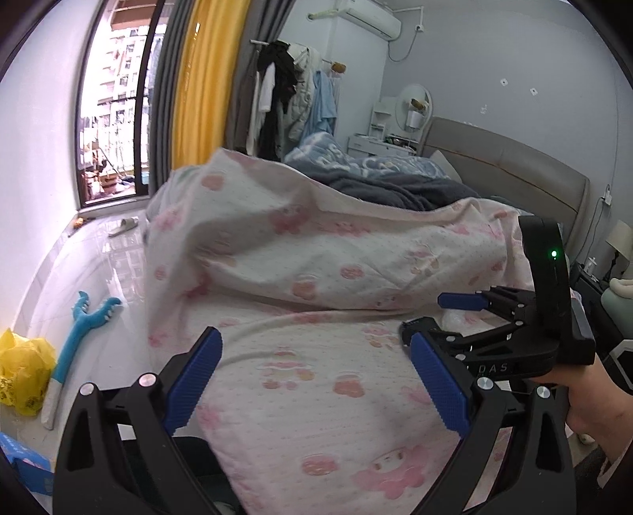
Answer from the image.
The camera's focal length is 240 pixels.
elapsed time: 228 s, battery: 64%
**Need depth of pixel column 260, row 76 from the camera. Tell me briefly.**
Maybe 131.6 centimeters.

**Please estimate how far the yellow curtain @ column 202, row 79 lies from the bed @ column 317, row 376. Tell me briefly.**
It's about 191.7 centimeters.

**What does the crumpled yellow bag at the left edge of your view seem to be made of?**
Thin plastic

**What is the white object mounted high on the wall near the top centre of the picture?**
An air conditioner

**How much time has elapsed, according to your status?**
The elapsed time is 228 s.

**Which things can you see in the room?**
I can see a bed with a pink-patterned sheet, curtains, hanging clothes, an air conditioner, a lamp, a yellow bag and a hand holding a gripper.

